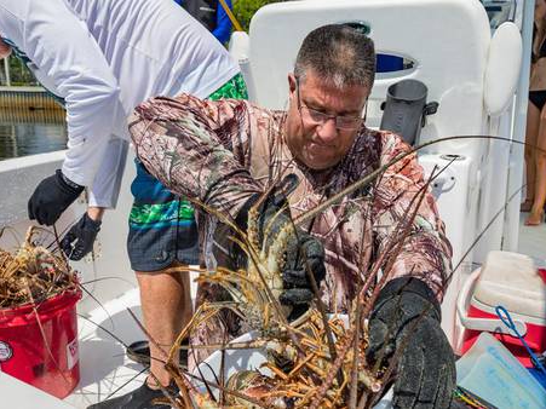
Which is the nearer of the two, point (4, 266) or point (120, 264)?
point (4, 266)

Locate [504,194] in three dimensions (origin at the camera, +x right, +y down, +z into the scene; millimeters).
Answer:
(1648, -73, 3409)

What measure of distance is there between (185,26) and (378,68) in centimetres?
139

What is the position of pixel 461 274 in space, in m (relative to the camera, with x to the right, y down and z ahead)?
(1.09, 0.40, 2.77)

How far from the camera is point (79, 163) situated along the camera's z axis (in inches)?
79.9

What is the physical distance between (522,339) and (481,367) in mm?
407

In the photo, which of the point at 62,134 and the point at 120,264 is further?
the point at 62,134

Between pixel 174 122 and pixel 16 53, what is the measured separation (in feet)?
3.06

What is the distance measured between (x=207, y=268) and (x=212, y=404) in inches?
28.8

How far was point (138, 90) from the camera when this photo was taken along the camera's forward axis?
205 cm

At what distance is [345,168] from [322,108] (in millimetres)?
302

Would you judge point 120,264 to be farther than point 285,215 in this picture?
Yes

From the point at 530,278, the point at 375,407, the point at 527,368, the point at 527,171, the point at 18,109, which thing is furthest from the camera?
the point at 18,109

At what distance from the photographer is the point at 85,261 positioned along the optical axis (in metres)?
3.00

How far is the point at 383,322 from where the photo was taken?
1.07m

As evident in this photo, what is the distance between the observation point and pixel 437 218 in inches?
62.8

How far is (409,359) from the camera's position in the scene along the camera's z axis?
0.99m

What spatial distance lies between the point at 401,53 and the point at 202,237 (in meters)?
1.66

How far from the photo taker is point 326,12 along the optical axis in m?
2.75

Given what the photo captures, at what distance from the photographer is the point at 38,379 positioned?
2240mm

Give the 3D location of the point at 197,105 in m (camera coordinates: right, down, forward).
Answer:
(-0.26, -0.35, 1.71)

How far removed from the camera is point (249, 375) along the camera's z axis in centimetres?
107

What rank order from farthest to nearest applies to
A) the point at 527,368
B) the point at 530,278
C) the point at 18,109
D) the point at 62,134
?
the point at 18,109 → the point at 62,134 → the point at 530,278 → the point at 527,368
